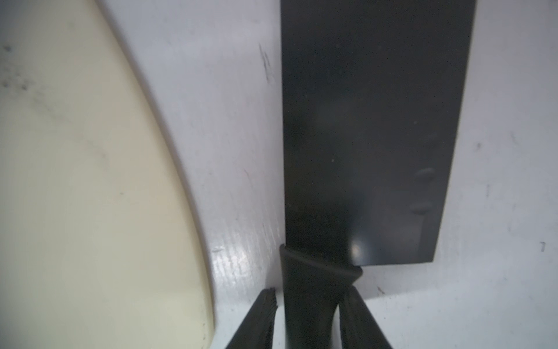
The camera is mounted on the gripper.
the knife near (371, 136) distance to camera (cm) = 7.2
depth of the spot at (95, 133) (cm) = 7.4
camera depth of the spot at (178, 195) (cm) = 8.1
